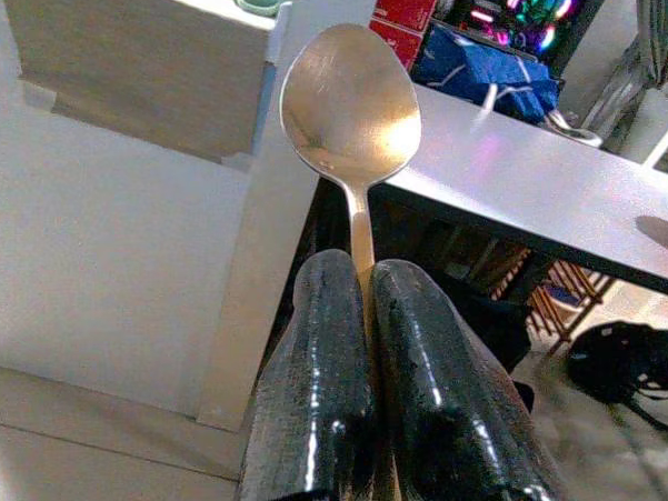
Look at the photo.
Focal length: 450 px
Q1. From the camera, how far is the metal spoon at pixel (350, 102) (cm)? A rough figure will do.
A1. 14 centimeters.

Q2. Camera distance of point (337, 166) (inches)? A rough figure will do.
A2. 5 inches.

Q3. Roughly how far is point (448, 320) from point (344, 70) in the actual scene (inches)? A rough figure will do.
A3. 4 inches.

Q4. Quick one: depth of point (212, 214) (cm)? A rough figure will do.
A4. 68 centimeters.

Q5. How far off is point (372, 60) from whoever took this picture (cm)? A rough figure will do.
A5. 14 centimeters.

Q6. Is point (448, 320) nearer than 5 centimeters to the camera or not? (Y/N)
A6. N.

